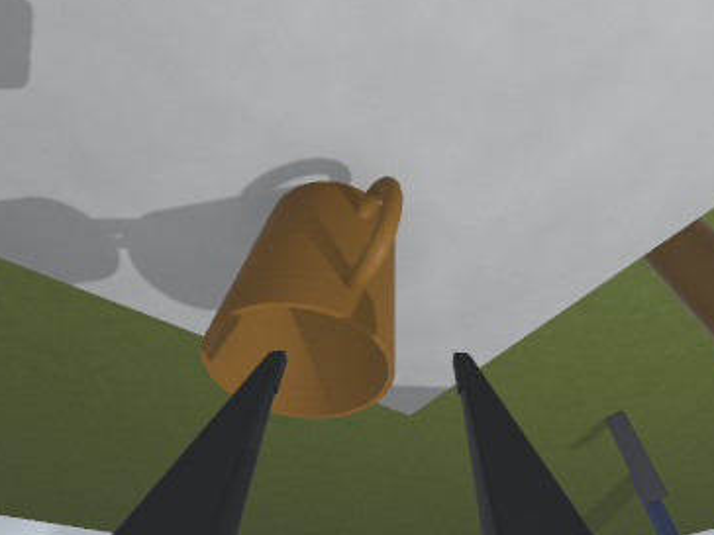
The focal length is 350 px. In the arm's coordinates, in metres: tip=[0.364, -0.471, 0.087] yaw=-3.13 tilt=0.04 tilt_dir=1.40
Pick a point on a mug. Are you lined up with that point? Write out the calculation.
Mug: at (316, 281)
Going straight down, the gripper lands at: (381, 190)
Error right in the picture ≈ -0.025 m
Error up in the picture ≈ 0.003 m
Picture right, in the arm's axes = (cos(yaw), sin(yaw)) = (cos(-3.13), sin(-3.13)) = (-1.000, -0.012)
Picture up, in the arm's axes = (-sin(yaw), cos(yaw)) = (0.012, -1.000)
Move = error right × picture right + error up × picture up = -0.025 × (-1.000, -0.012) + 0.003 × (0.012, -1.000) = (0.025, -0.003) m
Target = tip + move = (0.364, -0.471) + (0.025, -0.003) = (0.389, -0.474) m
Distance to move = √(0.025² + (-0.003)²) = 0.025 m
Lined up (within 0.02 m)? 0.025 ≥ 0.02, so no
